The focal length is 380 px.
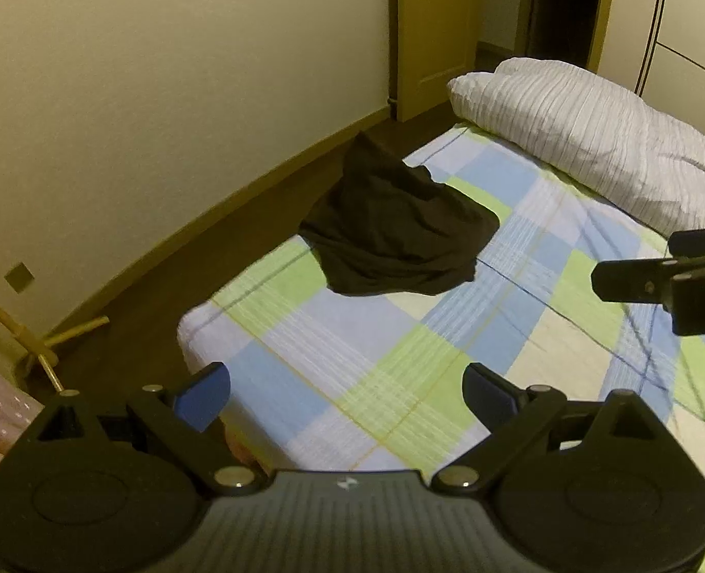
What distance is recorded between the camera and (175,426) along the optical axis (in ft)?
0.254

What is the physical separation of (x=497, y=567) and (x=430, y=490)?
21mm

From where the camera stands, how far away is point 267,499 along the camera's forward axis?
5.6cm

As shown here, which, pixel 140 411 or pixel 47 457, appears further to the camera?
pixel 140 411

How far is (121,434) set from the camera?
8.3cm

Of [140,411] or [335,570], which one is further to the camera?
[140,411]

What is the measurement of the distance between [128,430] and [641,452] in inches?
4.78

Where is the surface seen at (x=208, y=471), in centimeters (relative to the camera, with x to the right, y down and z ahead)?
(-2.7, 3.5, 6.3)

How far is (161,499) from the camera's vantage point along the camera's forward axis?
0.167 ft

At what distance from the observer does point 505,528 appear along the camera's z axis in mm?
48

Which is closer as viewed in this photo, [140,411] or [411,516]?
[411,516]

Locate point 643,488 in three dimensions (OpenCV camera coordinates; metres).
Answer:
(0.052, 0.037, 0.047)

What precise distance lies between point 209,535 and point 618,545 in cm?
6.2

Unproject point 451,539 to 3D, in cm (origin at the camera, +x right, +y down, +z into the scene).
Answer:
(1.5, 3.8, 4.7)

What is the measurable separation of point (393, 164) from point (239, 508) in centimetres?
50.5

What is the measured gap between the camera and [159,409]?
0.084 meters

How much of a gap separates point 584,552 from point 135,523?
68mm

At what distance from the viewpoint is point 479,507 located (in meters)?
0.053

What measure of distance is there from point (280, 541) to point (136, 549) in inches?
0.87

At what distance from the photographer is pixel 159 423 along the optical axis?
0.078 meters

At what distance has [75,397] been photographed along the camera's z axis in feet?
0.259
